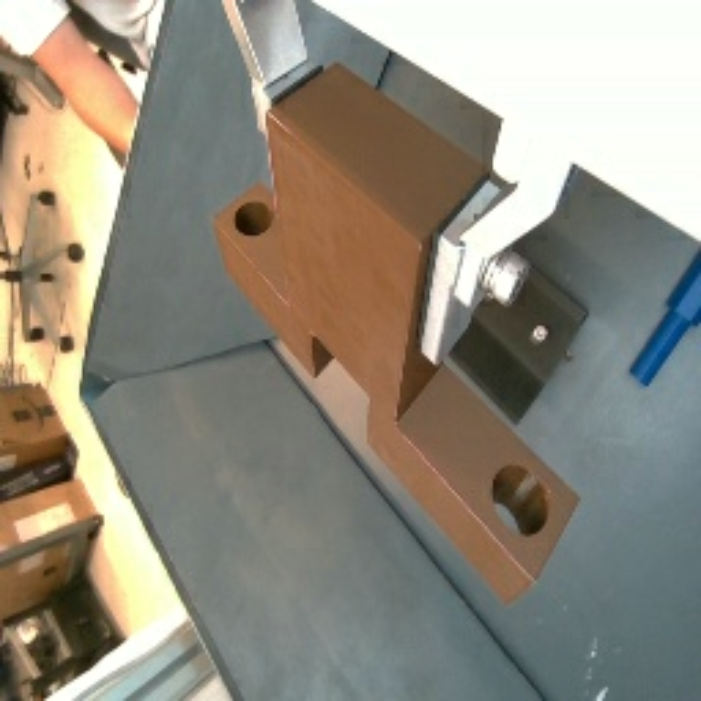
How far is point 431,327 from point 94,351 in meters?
0.37

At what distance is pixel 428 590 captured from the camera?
0.42 m

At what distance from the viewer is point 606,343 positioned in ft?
1.14

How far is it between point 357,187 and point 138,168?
0.25m

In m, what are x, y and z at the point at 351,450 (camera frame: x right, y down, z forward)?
(0.010, 0.085, 0.485)

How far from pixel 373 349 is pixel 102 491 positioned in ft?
5.44

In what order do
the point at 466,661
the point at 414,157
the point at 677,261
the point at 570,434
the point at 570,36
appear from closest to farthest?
1. the point at 570,36
2. the point at 414,157
3. the point at 677,261
4. the point at 570,434
5. the point at 466,661

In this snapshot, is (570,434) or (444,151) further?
(570,434)

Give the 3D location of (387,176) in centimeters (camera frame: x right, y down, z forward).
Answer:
(1.2, -3.5, 11.3)

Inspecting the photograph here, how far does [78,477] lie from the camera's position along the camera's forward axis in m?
1.61

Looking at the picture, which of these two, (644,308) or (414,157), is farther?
(644,308)

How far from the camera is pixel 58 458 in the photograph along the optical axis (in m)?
1.73

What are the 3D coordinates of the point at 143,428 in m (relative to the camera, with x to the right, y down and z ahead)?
(-0.198, 0.059, 0.423)

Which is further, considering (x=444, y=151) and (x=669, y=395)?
(x=669, y=395)

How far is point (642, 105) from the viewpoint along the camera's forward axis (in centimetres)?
6.0

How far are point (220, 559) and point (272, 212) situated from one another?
0.853ft

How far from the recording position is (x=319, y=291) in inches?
6.01

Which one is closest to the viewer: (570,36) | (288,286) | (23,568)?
(570,36)

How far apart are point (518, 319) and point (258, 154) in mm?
244

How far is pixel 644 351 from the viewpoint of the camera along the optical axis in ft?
1.05

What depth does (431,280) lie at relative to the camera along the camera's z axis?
0.11 m

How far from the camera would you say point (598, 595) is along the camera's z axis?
357 mm

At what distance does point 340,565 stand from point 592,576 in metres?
0.22
